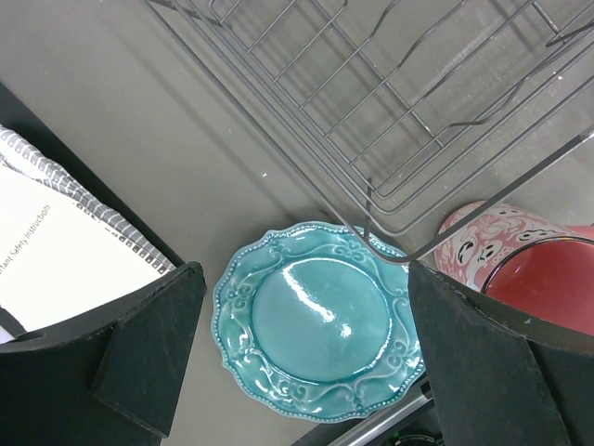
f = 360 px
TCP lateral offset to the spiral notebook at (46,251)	26 centimeters to the left
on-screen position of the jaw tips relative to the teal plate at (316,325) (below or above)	above
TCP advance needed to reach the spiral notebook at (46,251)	13 centimeters
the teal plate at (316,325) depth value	35 centimeters
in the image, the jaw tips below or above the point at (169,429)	above
